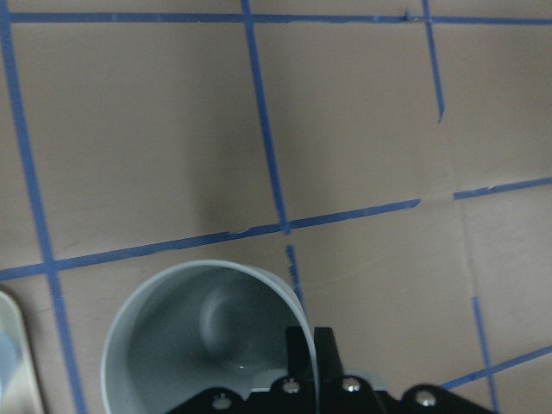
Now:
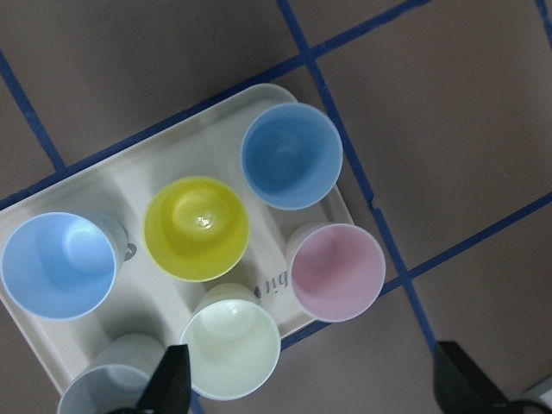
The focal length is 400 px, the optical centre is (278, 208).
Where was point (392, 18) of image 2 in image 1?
[149, 251]
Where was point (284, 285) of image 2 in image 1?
out of view
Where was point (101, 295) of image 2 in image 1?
out of view
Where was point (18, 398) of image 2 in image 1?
out of view
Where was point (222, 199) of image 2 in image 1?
out of view
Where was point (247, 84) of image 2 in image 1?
out of view
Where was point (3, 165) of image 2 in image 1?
out of view
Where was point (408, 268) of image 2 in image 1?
out of view
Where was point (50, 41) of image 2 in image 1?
out of view
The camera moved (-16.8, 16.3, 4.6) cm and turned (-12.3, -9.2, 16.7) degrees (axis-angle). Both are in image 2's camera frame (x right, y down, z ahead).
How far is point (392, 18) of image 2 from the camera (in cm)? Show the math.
Same point in image 1: (149, 251)
Lens distortion: small
Without the rotation = (149, 251) rotated by (12.3, 9.2, -16.7) degrees = (222, 191)
Disparity in y = 191 - 18 = 173 px
Pixels from centre = 191 - 208 = -17 px
Depth = (focal length * move down - pixels from centre * move ahead) / disparity = (400 * 16.3 - (-17) * 4.6) / 173 = (6520 - (-78.2)) / 173 = 6598.2 / 173 = 38.1 cm
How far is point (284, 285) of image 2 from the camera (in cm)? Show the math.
Same point in image 1: out of view, so can't triangulate
Depth by eye ≈ 38.4 cm
